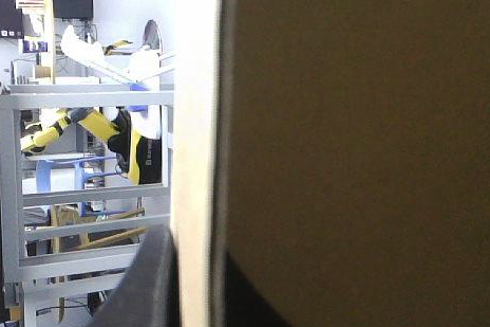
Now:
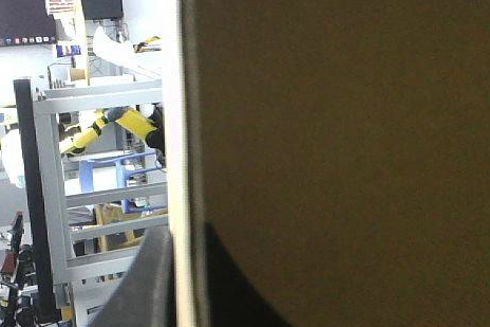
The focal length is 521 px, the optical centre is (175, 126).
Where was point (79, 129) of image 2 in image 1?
[40, 128]
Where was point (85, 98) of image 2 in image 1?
[50, 96]
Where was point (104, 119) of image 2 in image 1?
[66, 119]
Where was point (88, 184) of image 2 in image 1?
[44, 184]
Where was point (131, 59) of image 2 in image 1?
[99, 61]
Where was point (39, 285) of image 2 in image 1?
out of view
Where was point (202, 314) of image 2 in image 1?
on the gripper
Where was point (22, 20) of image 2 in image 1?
out of view
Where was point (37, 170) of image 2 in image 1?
out of view
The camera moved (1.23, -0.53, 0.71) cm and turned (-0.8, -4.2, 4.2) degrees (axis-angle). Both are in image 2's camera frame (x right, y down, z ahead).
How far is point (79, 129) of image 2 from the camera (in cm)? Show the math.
In image 1: (40, 128)
Lens distortion: small
Without the rotation = (40, 128) rotated by (0.8, 4.2, -4.2) degrees = (80, 129)
Disparity in x = 80 − 79 = 1 px, too small to triangulate
Depth by eye ≈ 357.6 cm
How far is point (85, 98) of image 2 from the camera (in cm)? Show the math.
In image 1: (50, 96)
Lens distortion: small
Without the rotation = (50, 96) rotated by (0.8, 4.2, -4.2) degrees = (88, 97)
Disparity in x = 88 − 85 = 3 px, too small to triangulate
Depth by eye ≈ 179.4 cm
